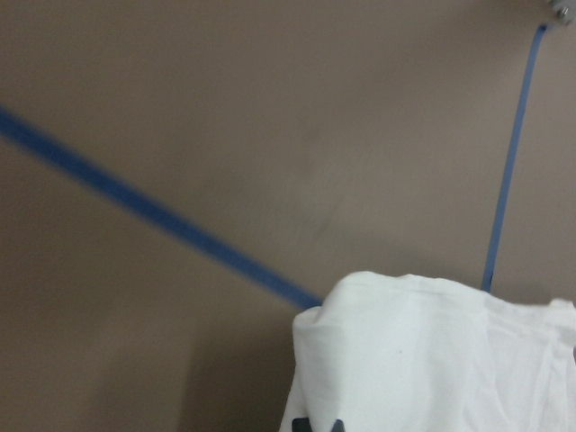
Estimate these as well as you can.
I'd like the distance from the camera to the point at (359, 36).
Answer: 29.4 cm
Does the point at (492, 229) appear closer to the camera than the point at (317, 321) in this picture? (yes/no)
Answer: no
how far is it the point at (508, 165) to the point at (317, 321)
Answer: 26.0 cm
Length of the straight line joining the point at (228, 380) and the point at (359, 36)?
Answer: 23.9 cm
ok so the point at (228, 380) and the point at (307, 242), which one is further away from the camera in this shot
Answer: the point at (307, 242)
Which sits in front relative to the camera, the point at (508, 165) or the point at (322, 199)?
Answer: the point at (322, 199)
